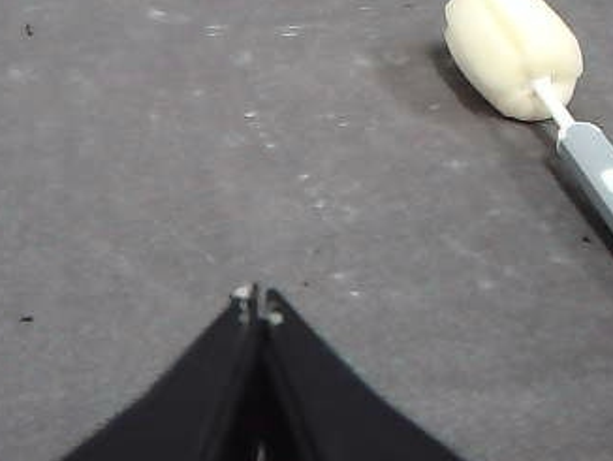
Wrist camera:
Can you tell how far pixel [205, 175] is from the camera?
A) 0.243 m
B) 0.374 m
B
How distant is pixel [523, 221] from pixel [395, 40]?
A) 0.104 m
B) 0.547 m
C) 0.181 m
D) 0.314 m
C
From where this photo was taken, how far away is pixel [320, 179]?
A) 0.375 m
B) 0.691 m
A
How far into the scene is pixel [395, 40], counting from the camera?
A) 0.496 m
B) 0.823 m
C) 2.267 m
D) 1.366 m
A
What's the z-distance of pixel [130, 209] from the camera?
A) 0.232 m
B) 0.154 m
C) 0.102 m
D) 0.350 m
D
How far from the camera would you say pixel [523, 221] is?
A) 0.600 m
B) 0.355 m
B
